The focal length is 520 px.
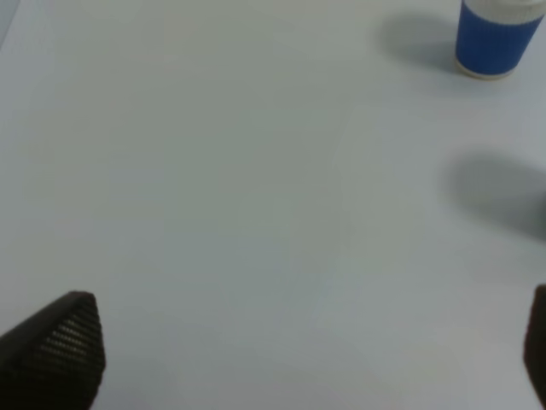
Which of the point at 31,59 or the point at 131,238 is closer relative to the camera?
the point at 131,238

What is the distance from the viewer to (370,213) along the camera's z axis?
376mm

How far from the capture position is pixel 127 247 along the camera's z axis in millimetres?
378

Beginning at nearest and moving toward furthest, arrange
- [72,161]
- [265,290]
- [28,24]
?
[265,290]
[72,161]
[28,24]

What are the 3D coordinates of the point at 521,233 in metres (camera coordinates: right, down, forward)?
(0.170, 0.022, 0.356)

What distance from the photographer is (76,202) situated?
40.6 centimetres

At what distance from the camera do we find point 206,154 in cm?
42.3

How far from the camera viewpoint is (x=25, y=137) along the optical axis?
1.488ft

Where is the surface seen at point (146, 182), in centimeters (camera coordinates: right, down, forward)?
(-10.0, -1.5, 41.2)

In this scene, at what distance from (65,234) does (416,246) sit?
0.837 ft

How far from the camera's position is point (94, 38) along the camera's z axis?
52.1cm

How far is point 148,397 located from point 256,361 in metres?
0.067

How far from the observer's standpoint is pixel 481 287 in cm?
33.6

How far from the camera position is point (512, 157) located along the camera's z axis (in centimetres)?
39.4

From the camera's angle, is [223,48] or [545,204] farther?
[223,48]

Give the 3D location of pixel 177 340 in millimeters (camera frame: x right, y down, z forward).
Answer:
(-60, 88, 332)

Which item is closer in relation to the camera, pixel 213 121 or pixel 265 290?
pixel 265 290

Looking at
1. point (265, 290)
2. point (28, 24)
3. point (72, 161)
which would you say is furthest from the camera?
point (28, 24)

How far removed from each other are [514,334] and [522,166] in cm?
13.4

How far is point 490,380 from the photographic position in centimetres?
30.1

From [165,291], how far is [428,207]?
19.5 centimetres

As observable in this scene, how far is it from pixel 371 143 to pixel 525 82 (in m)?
0.143

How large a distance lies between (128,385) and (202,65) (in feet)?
0.953
